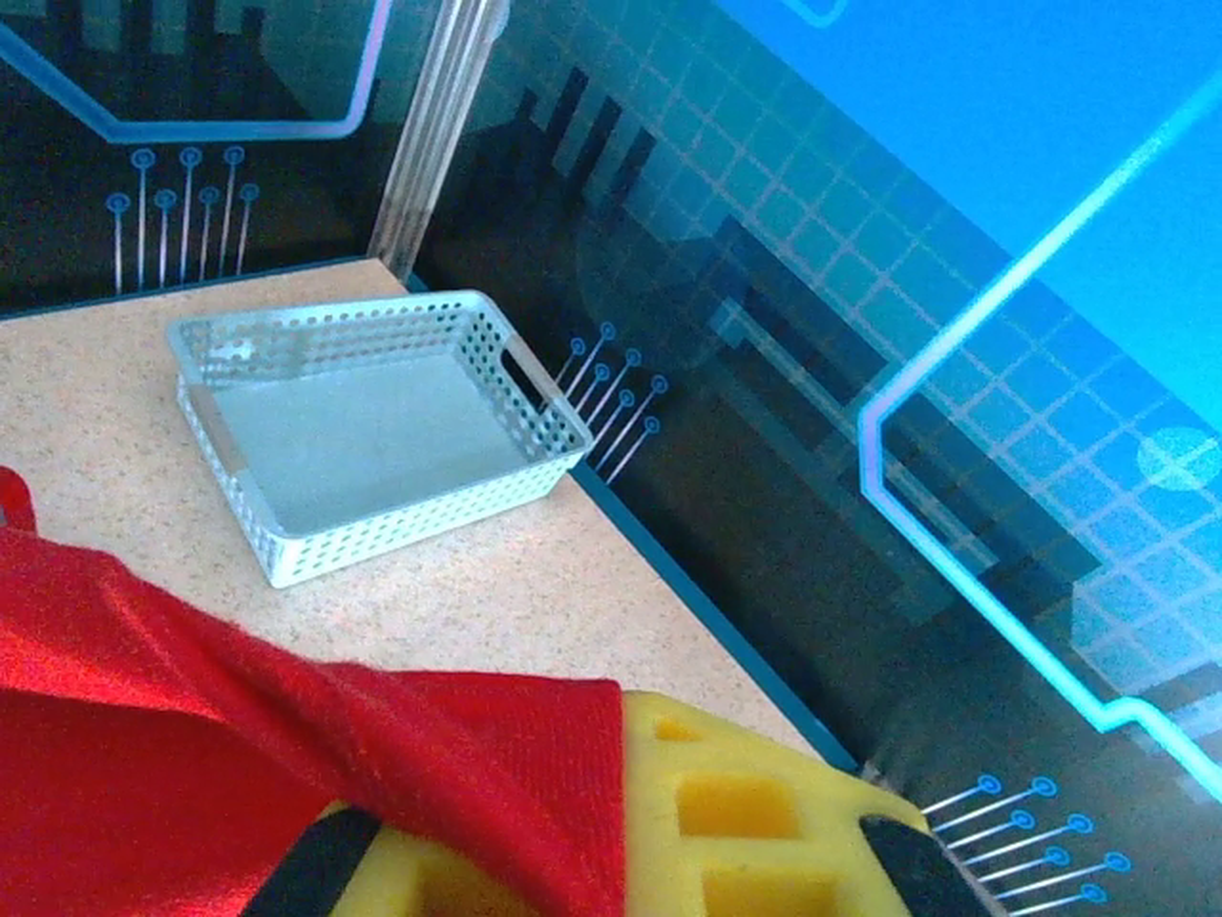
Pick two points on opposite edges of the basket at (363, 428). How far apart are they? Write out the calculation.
True size ≈ 21.7 cm
Opposite edges: (344, 303), (425, 536)
Apparent size = √((425 - 344)² + (536 - 303)²) = 247 px
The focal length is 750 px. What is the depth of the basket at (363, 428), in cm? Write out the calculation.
Depth = focal length · true size / apparent size = 750 · 21.7 / 247 = 65.9 cm
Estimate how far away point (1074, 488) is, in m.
0.495
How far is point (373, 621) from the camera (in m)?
0.557
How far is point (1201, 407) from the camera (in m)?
0.435
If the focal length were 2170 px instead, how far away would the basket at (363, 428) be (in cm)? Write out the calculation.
Depth = focal length · true size / apparent size = 2170 · 21.7 / 247 = 190.6 cm
